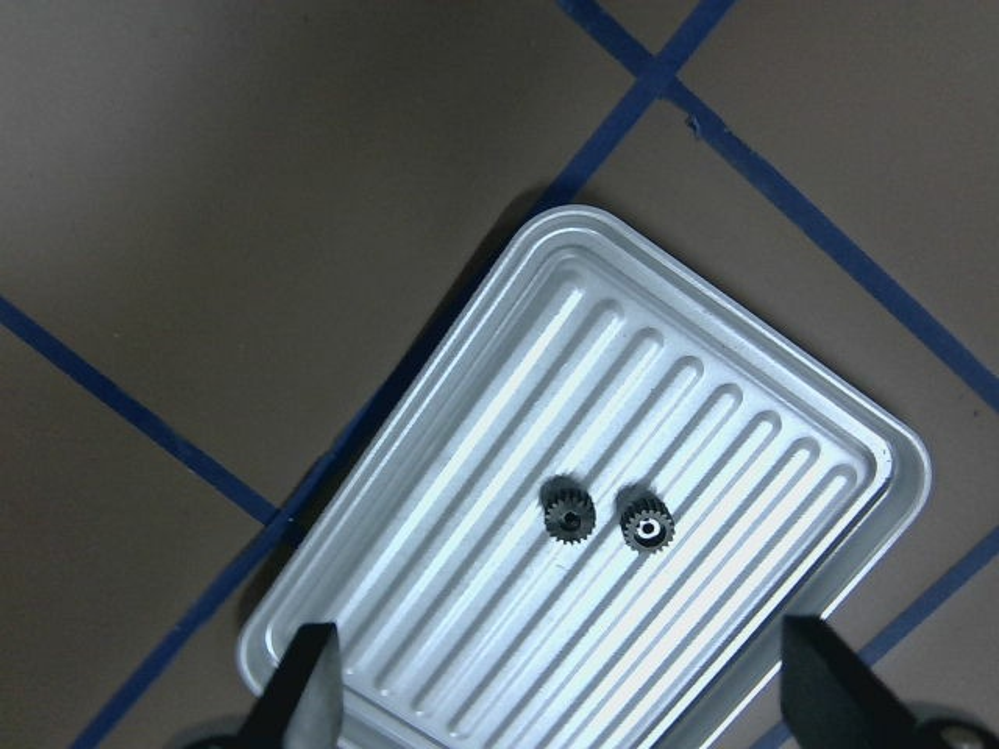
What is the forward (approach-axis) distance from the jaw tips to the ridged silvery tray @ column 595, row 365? 14.3 cm
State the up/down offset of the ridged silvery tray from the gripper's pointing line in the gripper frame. Up: 4.6 cm
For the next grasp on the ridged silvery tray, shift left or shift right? Right
